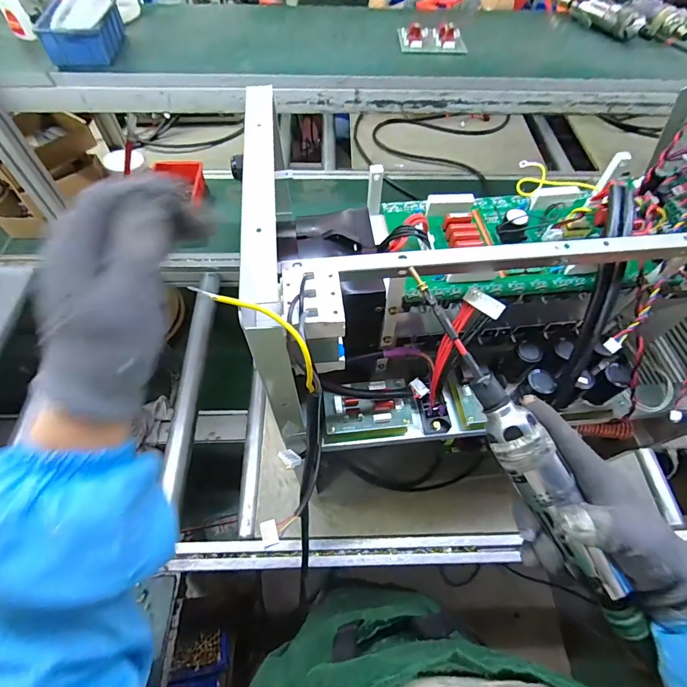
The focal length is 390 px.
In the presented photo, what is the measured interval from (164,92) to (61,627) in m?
0.733

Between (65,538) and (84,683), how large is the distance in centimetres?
9.7

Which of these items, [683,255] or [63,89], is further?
[63,89]

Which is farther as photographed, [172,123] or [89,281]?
[172,123]

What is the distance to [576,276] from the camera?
0.383 metres

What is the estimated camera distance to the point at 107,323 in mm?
210

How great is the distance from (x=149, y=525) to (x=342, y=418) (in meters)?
0.231

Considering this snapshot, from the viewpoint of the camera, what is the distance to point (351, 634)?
421 mm

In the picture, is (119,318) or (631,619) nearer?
(119,318)

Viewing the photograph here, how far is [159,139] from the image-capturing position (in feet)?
3.758

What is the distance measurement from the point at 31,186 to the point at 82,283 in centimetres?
74.2

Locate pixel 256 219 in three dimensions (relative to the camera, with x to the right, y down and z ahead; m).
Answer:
(-0.063, -0.090, 0.282)

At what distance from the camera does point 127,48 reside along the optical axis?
27.27 inches

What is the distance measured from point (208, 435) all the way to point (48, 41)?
78.4 cm

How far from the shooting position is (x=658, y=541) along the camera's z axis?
26.5 cm

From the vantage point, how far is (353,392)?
0.445 m

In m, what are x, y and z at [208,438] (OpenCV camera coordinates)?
(-0.329, 0.233, 0.944)

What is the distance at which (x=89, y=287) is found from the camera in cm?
20.4

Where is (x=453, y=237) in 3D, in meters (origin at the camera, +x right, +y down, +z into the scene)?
(0.110, -0.106, 0.390)

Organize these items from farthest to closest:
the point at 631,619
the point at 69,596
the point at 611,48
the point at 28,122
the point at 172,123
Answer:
the point at 172,123 → the point at 28,122 → the point at 611,48 → the point at 631,619 → the point at 69,596

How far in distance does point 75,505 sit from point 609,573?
0.354 meters

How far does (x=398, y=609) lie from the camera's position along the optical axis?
0.605 meters

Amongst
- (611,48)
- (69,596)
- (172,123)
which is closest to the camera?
(69,596)
